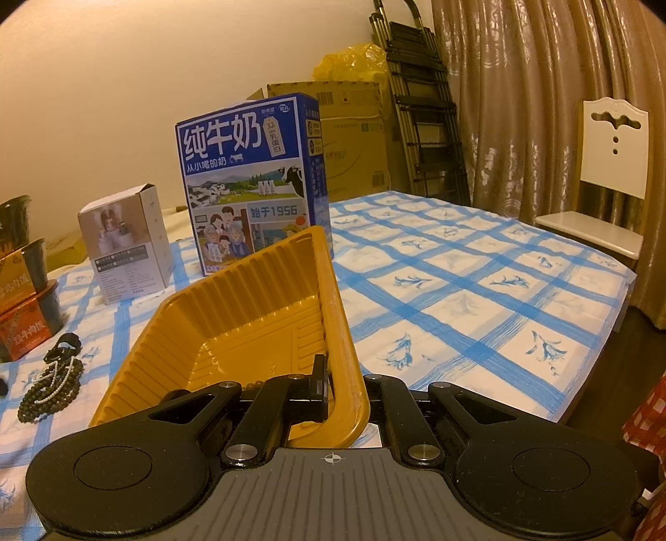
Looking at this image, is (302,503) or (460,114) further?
(460,114)

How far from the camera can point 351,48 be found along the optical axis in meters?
1.109

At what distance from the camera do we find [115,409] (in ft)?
0.561

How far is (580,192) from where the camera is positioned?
0.982 m

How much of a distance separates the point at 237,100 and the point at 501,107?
128.9cm

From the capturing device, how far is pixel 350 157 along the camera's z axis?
3.031 feet

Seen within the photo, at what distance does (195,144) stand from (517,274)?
0.545m

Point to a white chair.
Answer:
[612, 167]

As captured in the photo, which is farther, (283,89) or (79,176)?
(79,176)

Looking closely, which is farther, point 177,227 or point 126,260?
point 177,227

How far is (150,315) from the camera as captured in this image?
1.359ft

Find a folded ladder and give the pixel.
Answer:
(421, 104)

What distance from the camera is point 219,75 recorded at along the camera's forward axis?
104.0cm

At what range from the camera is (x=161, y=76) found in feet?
3.012

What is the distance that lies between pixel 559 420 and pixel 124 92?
1537 mm

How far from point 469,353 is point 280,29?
1.539m

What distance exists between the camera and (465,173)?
1.651 m

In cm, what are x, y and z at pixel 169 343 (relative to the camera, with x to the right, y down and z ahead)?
(-17.1, 5.7, 28.9)

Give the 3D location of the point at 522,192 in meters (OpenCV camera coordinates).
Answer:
(0.984, -0.498, 1.349)
